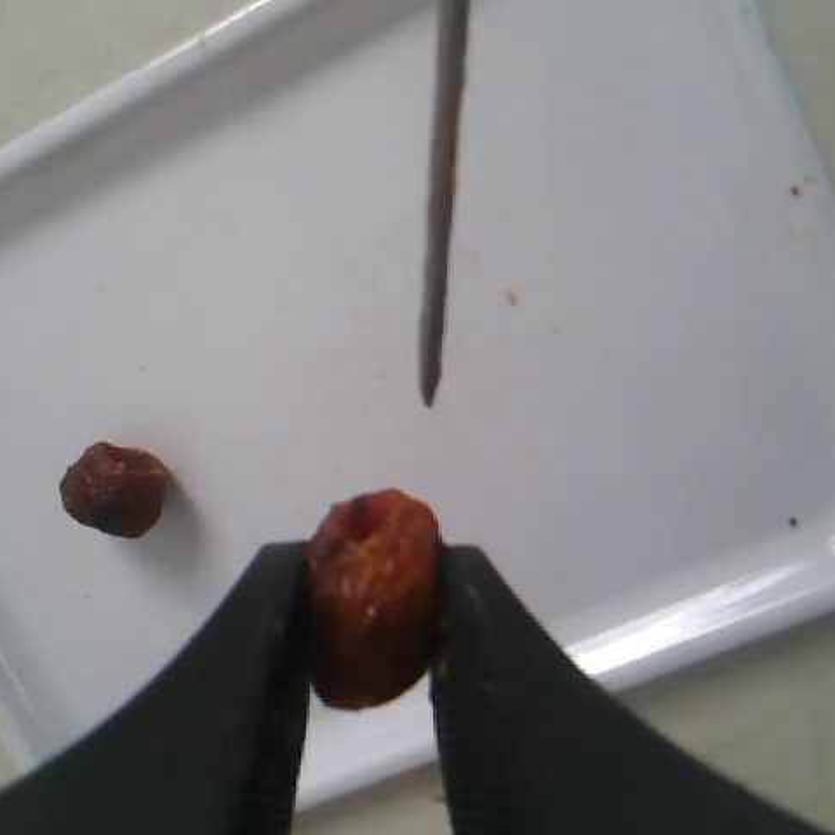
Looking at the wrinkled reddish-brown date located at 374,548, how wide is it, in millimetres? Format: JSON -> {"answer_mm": 16}
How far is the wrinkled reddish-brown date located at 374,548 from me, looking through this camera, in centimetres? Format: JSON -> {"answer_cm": 10.8}
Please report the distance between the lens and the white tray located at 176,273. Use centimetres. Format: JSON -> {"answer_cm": 22.5}
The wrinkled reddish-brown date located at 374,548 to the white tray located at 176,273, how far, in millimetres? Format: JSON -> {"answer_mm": 136}
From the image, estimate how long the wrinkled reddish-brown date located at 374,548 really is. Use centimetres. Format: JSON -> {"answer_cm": 2.7}
